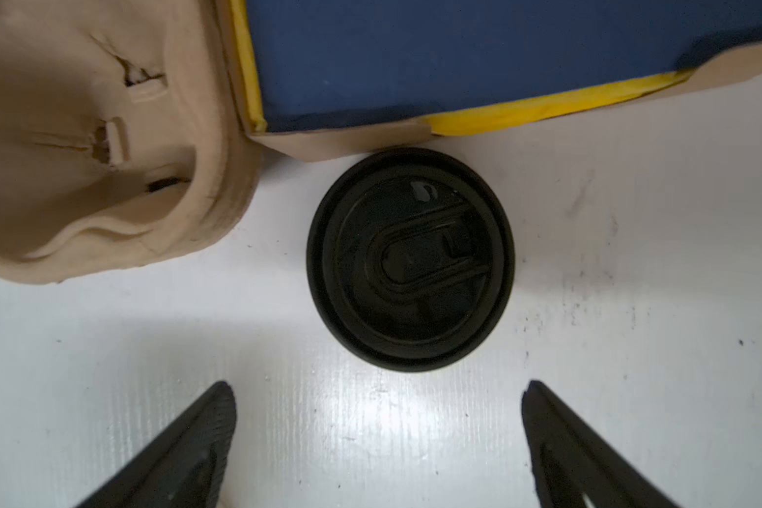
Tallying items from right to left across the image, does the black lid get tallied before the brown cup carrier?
yes
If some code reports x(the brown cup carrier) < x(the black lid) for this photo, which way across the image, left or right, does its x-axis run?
right
